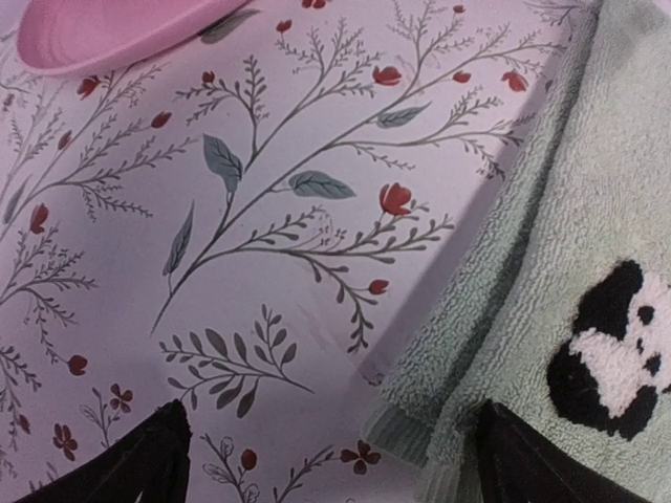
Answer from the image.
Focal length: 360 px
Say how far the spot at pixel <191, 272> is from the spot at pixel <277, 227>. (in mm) approximately 35 mm
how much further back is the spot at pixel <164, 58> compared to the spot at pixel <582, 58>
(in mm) approximately 29 mm
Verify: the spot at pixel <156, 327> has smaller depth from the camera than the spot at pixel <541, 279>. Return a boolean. false
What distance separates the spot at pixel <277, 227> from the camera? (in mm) approximately 122 mm
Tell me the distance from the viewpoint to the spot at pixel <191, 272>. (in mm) approximately 121 mm
